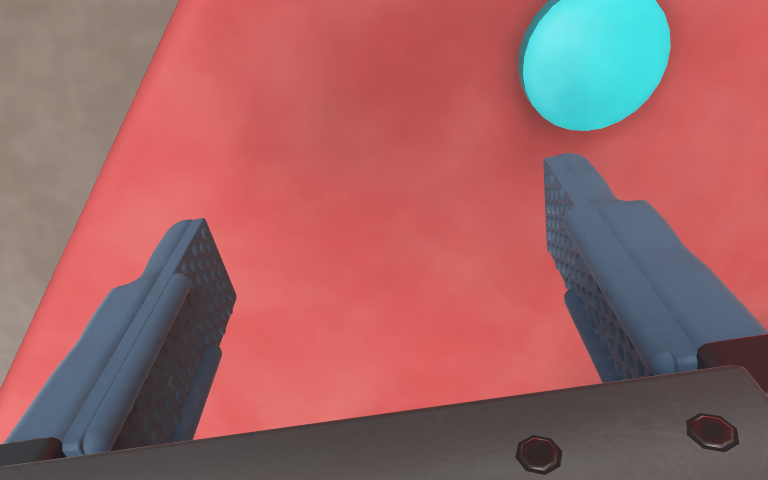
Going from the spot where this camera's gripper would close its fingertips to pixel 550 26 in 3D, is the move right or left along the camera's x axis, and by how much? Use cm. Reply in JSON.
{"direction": "right", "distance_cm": 5.0}

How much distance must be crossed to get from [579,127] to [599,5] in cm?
3.7

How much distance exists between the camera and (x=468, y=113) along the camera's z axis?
182 mm

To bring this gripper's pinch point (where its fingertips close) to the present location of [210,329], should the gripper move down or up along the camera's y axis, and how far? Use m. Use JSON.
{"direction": "down", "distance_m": 0.025}

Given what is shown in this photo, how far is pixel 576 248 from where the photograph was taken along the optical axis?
12.1 centimetres

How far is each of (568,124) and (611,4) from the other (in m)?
0.04

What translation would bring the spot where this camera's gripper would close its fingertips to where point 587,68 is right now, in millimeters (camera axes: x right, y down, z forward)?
(62, -49, 12)

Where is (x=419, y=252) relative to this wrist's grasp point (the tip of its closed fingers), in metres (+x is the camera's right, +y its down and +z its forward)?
(0.015, 0.007, 0.057)

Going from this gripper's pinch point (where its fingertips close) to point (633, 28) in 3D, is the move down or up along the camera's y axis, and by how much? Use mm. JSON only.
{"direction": "up", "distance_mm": 59}

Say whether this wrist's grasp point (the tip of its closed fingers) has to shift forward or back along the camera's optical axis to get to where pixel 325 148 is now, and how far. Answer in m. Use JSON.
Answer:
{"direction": "forward", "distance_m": 0.035}

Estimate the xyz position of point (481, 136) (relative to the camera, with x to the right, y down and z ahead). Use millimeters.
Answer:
(33, -35, 187)

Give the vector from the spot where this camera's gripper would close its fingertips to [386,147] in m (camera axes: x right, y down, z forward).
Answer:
(0.002, -0.029, 0.035)

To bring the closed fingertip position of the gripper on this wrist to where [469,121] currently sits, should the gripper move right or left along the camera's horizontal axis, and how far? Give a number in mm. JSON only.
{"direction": "right", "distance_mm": 30}

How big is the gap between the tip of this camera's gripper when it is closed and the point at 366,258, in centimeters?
5.9

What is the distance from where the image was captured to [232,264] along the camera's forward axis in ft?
0.70

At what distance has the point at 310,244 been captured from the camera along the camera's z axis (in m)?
0.21

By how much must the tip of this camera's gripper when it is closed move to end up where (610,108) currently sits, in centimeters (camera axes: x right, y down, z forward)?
(7.2, -3.9, 1.8)

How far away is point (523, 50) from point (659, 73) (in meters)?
0.04

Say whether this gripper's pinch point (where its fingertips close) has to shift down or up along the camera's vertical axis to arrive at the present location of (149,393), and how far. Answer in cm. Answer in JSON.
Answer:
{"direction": "down", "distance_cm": 3.2}

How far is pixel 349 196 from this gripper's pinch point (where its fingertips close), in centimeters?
4.8
